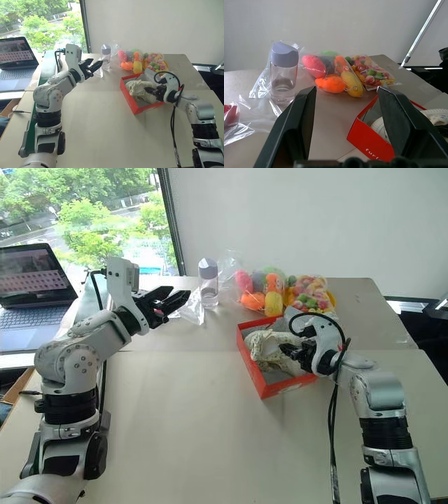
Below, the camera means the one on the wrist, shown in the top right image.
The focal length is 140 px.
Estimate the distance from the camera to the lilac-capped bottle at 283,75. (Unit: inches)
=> 12.7 inches
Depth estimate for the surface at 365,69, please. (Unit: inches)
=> 20.7 inches
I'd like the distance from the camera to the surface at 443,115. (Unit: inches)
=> 9.9 inches
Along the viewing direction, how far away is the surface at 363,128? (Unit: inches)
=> 10.8 inches
